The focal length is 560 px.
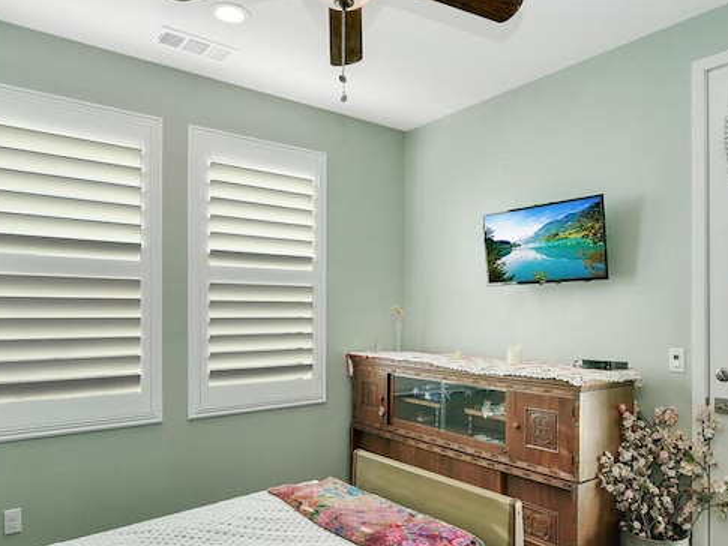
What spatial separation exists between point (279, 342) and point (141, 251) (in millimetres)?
1026

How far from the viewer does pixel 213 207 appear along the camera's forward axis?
11.6ft

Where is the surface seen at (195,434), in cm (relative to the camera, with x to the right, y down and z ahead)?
(-102, 98, 339)

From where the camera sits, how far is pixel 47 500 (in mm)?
2925

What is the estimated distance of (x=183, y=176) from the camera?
344 centimetres

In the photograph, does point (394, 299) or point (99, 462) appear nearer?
point (99, 462)

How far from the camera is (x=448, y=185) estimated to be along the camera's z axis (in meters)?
4.09

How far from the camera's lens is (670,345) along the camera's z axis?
2.73m

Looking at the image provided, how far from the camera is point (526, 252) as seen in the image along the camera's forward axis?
328 centimetres

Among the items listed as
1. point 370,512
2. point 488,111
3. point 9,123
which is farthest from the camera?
point 488,111

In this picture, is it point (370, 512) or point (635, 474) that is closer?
point (370, 512)

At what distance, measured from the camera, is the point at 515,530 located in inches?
76.1

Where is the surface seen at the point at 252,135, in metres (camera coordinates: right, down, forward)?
(-0.72, -0.89, 3.73)

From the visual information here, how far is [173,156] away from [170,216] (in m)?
0.36

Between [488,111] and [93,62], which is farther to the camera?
[488,111]

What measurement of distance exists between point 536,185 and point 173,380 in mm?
2494

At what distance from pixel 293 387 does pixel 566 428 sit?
1.87 meters

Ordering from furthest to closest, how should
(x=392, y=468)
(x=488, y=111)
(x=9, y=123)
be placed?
(x=488, y=111) → (x=9, y=123) → (x=392, y=468)

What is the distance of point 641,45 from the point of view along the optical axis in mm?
2952

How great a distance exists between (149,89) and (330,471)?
273 centimetres

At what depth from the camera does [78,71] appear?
317 centimetres

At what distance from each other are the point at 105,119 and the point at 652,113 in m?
2.93

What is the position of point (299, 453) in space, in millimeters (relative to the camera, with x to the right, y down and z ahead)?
(-438, 1237, 3763)
